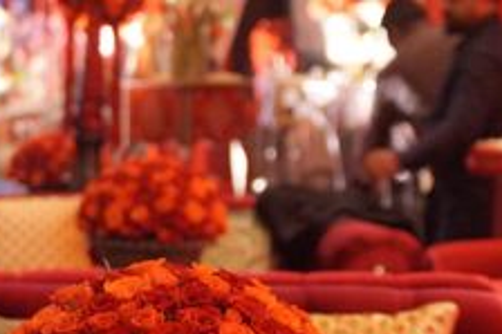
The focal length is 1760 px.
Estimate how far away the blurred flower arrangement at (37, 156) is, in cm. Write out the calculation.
Opposite edges: (9, 160), (75, 160)
Real size ≈ 28.5 cm
Size in pixels = 75 − 9 = 66 px
Depth = focal length × real size / size in pixels = 1760 × 28.5 / 66 = 760.0 cm
